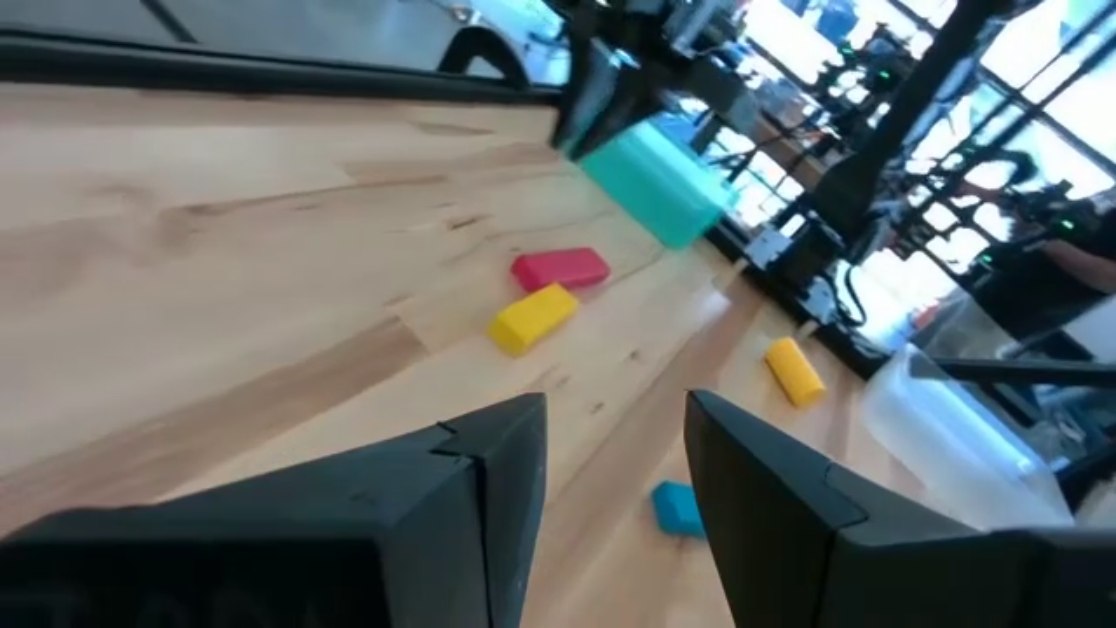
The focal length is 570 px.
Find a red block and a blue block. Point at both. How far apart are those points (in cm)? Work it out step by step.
Red block: at (571, 267), depth: about 42.6 cm
Blue block: at (672, 496), depth: about 31.0 cm
Gap across the image: about 14.6 cm
Depth gap = 42.6 - 31.0 = 11.6 cm
Straight-line distance = sqrt(gap across the image^2 + depth gap^2) = sqrt(14.6^2 + 11.6^2) = 18.6 cm
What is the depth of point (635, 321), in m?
0.451
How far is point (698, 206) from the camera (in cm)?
58.6
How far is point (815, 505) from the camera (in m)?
0.063
